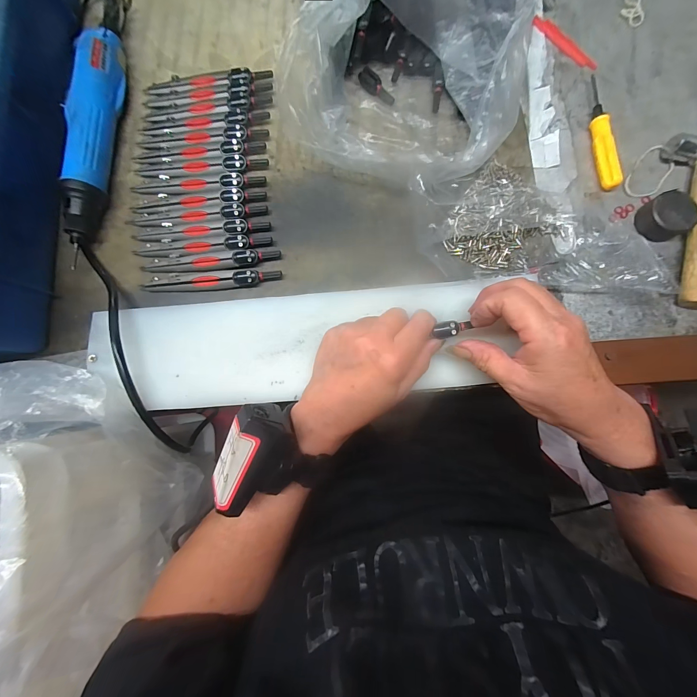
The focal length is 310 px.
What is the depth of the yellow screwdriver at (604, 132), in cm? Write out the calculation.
Edge pixels: (591, 74), (617, 188)
True span across the line of sight ≈ 11.0 cm
Apparent span = √((617 − 591)² + (188 − 74)²) = 117 px
Depth = focal length × true span / apparent span = 310 × 11.0 / 117 = 29.1 cm
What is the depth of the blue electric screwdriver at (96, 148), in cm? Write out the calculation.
Edge pixels: (109, 29), (75, 244)
True span across the line of sight ≈ 20.3 cm
Apparent span = √((109 − 75)² + (244 − 29)²) = 218 px
Depth = focal length × true span / apparent span = 310 × 20.3 / 218 = 28.9 cm
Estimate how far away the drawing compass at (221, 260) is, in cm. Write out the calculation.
Edge pixels: (142, 268), (282, 255)
True span across the line of sight ≈ 12.9 cm
Apparent span = √((282 − 142)² + (268 − 255)²) = 141 px
Depth = focal length × true span / apparent span = 310 × 12.9 / 141 = 28.4 cm
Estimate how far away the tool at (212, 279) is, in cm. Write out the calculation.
Edge pixels: (141, 287), (283, 276)
True span across the line of sight ≈ 13.0 cm
Apparent span = √((283 − 141)² + (287 − 276)²) = 142 px
Depth = focal length × true span / apparent span = 310 × 13.0 / 142 = 28.4 cm
